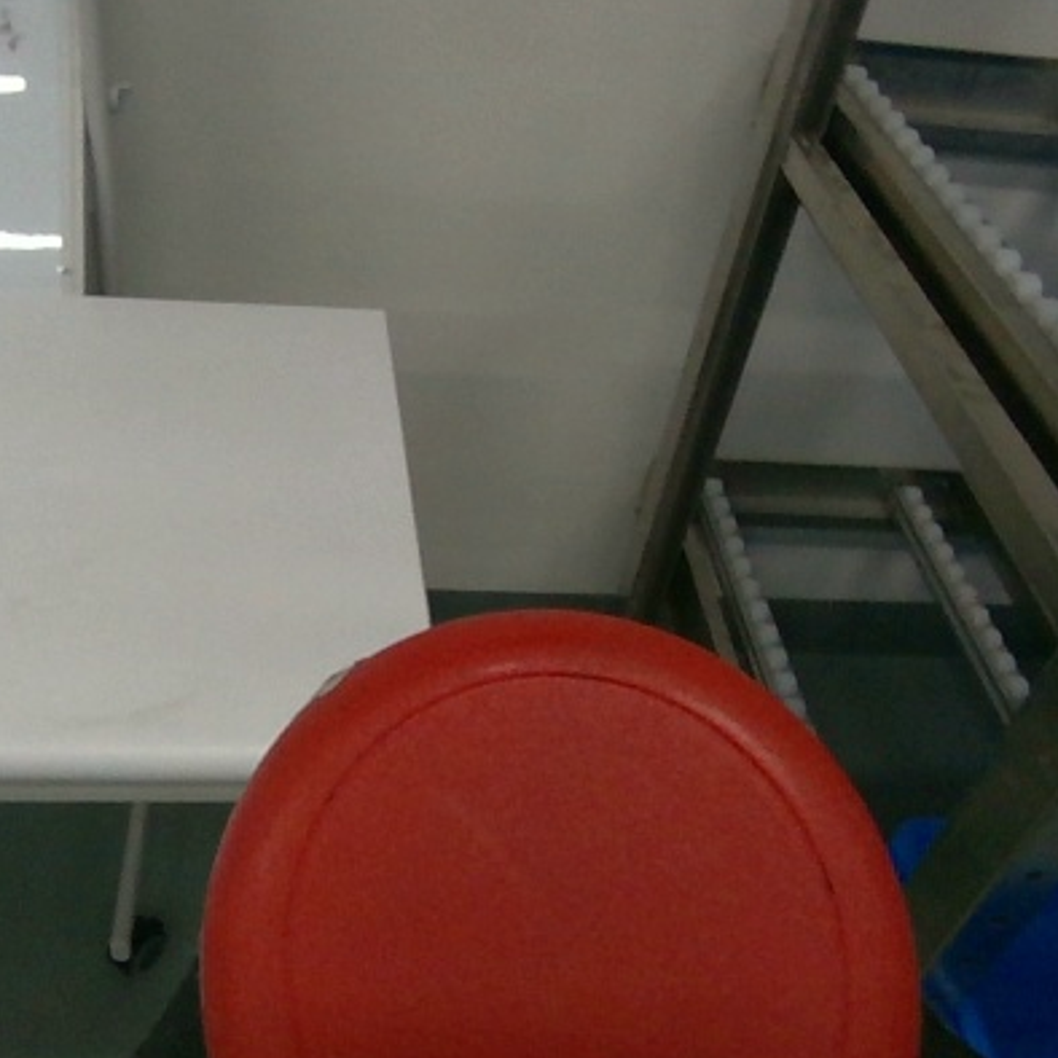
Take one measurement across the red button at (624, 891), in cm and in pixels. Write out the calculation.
True span ≈ 4.2 cm
Edges: (208, 891), (900, 891)
Span in pixels = 900 − 208 = 692 px
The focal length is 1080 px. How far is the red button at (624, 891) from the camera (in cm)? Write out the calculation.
Distance from the camera = focal length × true span / span in pixels = 1080 × 4.2 / 692 = 6.6 cm
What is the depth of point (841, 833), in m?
0.065
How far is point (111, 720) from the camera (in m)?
0.532
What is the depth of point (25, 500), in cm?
66.1
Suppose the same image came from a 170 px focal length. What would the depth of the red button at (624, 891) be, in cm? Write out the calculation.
Distance from the camera = focal length × true span / span in pixels = 170 × 4.2 / 692 = 1.0 cm
